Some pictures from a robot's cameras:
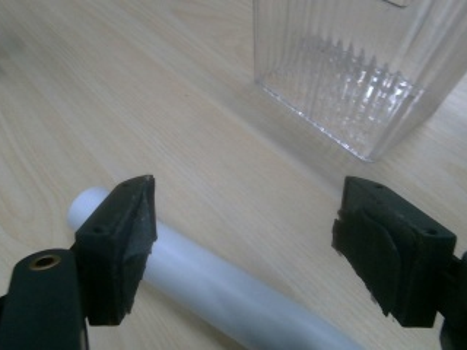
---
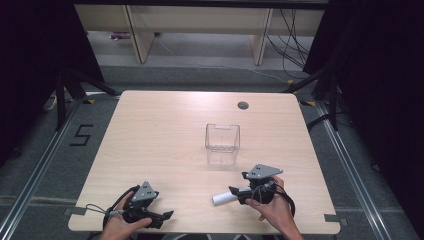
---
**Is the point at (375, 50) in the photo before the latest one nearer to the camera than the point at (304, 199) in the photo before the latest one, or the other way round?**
the point at (375, 50) in the photo before the latest one

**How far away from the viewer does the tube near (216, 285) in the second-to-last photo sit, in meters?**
0.127 metres

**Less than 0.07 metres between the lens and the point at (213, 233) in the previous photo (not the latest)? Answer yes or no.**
no

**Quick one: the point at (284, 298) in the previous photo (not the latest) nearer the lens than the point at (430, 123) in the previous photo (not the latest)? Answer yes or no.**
yes

